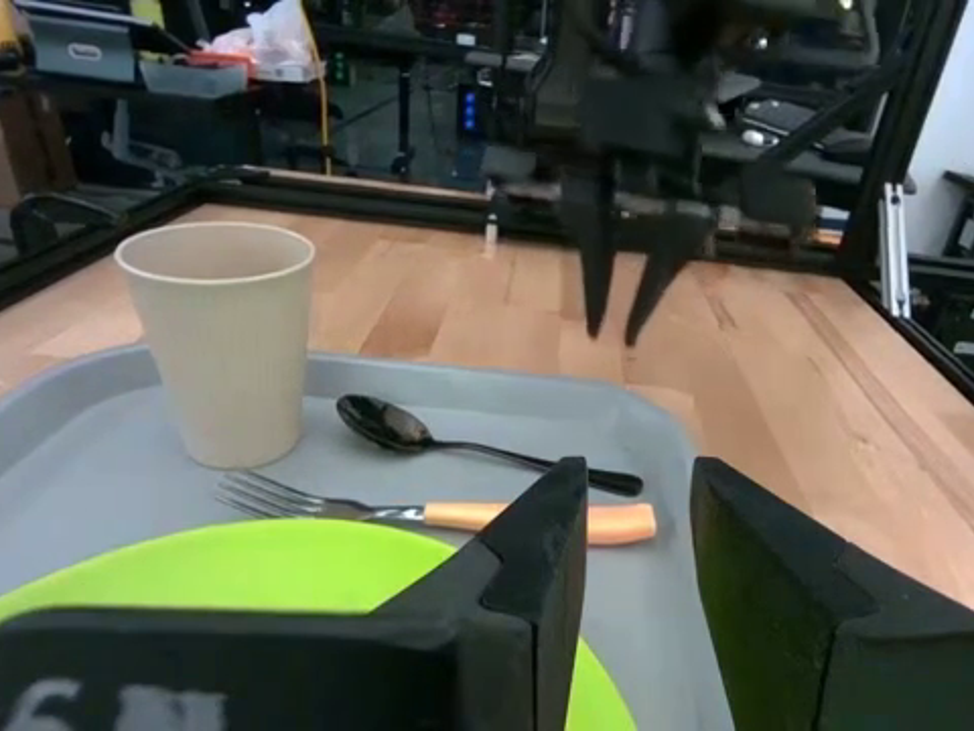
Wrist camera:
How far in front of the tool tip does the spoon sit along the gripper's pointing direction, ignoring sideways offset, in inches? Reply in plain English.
9.0 in along the approach axis.
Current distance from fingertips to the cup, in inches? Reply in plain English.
That's about 9.4 in.
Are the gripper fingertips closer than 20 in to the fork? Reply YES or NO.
YES
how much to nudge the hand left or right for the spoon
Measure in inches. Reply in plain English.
Best guess: 4.4 in to the left.
